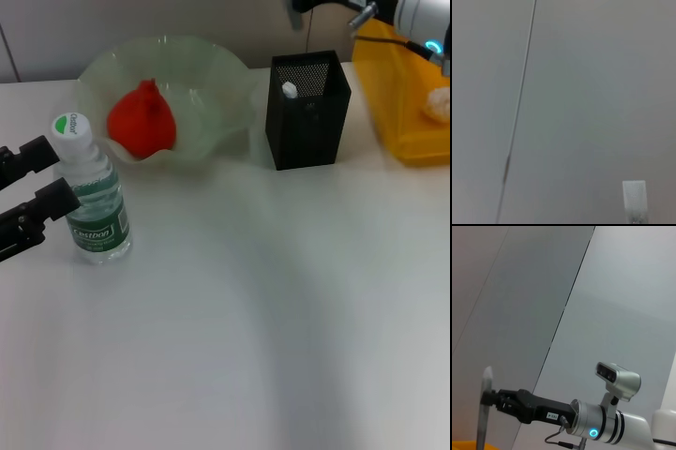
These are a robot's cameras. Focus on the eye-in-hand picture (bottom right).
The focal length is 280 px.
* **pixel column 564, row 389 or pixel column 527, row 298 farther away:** pixel column 564, row 389
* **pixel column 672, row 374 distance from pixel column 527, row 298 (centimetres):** 217.8
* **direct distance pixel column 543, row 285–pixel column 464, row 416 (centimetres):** 42.6
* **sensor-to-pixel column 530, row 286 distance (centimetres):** 80.2
